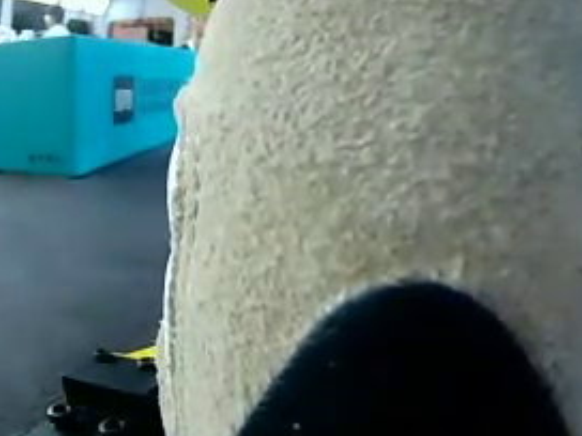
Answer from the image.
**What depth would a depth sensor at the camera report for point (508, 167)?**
about 0.052 m

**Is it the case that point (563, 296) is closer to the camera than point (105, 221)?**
yes

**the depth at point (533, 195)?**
about 0.052 m

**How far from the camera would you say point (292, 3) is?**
about 0.061 m

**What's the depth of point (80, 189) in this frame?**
about 0.388 m

